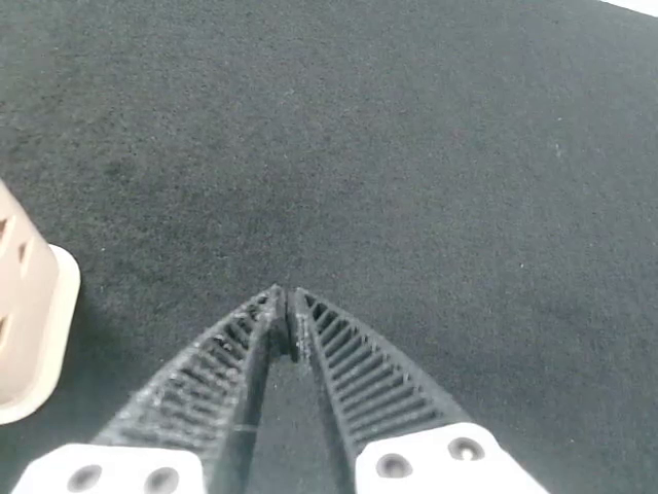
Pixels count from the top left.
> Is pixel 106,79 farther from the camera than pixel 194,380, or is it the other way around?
pixel 106,79
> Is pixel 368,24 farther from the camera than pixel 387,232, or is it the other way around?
pixel 368,24
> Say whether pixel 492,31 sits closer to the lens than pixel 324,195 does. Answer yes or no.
no
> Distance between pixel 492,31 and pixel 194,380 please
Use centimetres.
30.6 cm
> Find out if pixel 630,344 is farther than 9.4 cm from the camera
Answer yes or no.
yes
